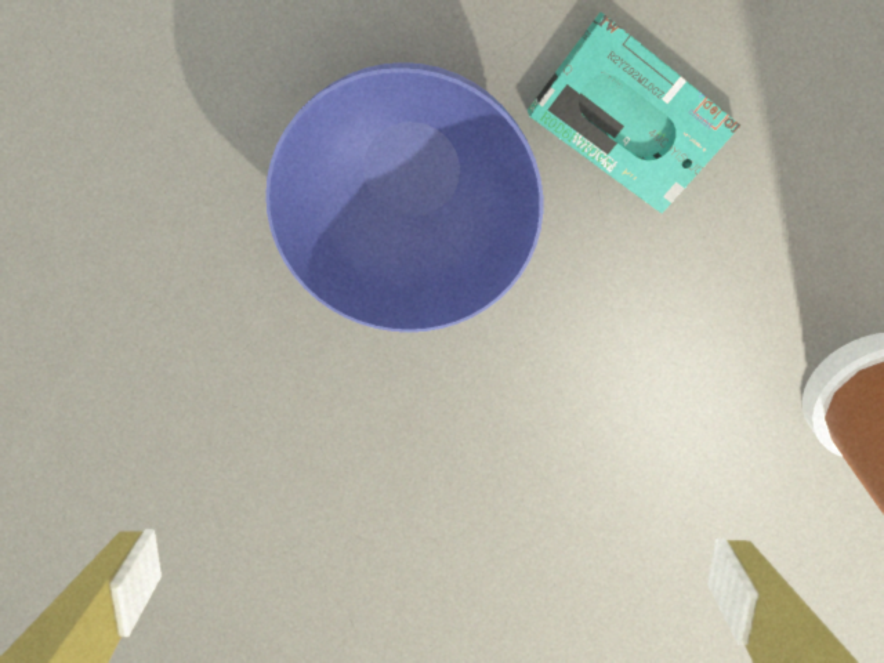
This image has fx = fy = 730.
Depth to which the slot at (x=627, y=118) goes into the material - 9mm
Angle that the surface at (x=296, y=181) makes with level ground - 64 deg
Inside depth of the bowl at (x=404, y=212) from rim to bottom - 66mm
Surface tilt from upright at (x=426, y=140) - 90 deg
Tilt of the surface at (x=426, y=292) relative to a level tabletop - 67 deg
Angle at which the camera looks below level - 60 deg
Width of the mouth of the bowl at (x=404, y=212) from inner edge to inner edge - 130mm
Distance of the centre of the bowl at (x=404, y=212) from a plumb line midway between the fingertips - 36mm
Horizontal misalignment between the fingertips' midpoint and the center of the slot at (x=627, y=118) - 94mm
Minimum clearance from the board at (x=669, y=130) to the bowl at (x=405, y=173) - 20mm
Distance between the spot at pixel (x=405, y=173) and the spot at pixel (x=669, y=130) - 145mm
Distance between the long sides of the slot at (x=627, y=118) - 26mm
